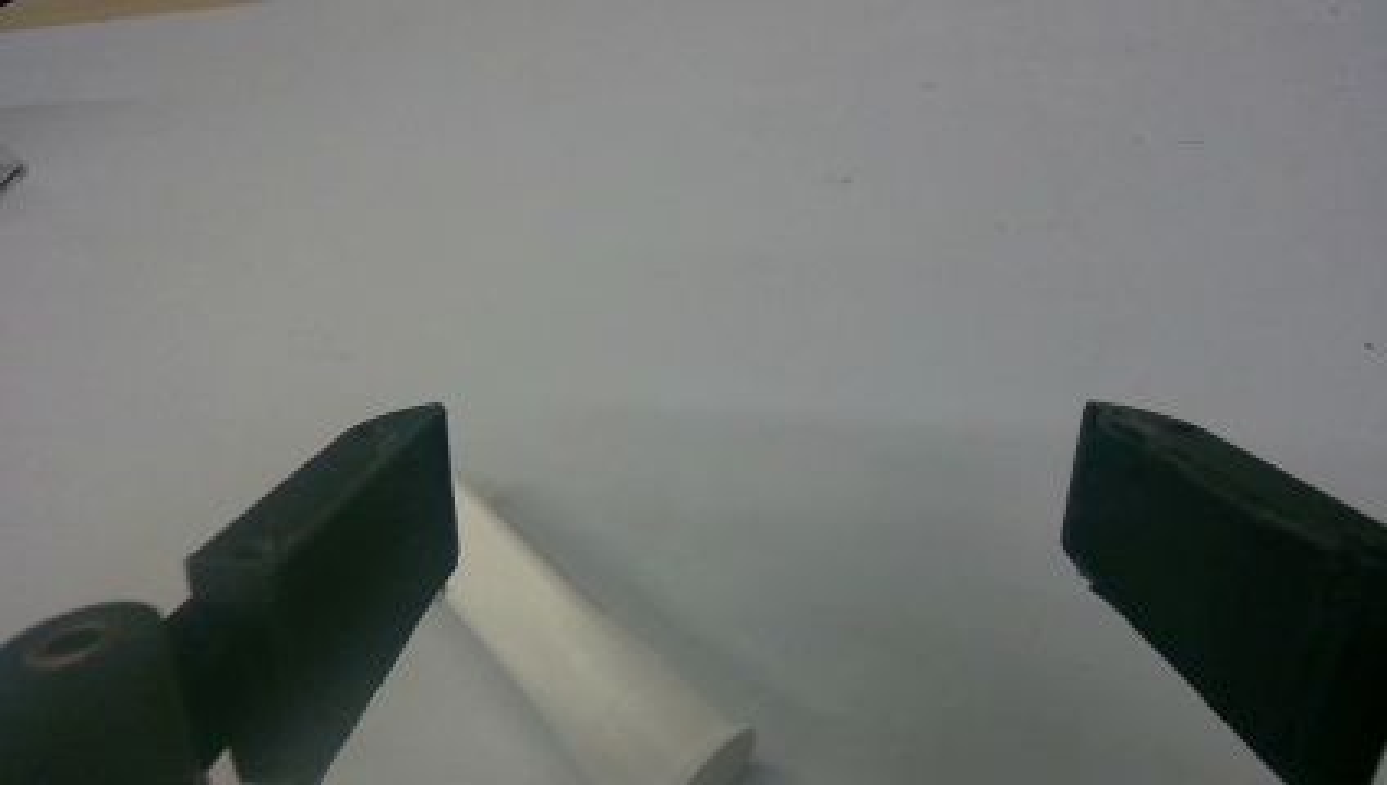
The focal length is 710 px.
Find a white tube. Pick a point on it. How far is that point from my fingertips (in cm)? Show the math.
Where the fingertips would meet: pixel (748, 433), depth: about 11.2 cm
White tube: pixel (642, 731), depth: about 12.3 cm
Forward = object depth - fingertip depth = 12.3 - 11.2 = 1.1 cm
Right of the fingertips: about -1.7 cm
Down from the fingertips: about 5.3 cm
Total distance = sqrt(forward^2 + right^2 + down^2) = sqrt(1.1^2 + (-1.7)^2 + 5.3^2) = 5.7 cm
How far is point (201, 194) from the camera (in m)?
0.298
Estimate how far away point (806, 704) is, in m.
0.138
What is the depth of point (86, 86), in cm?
39.4
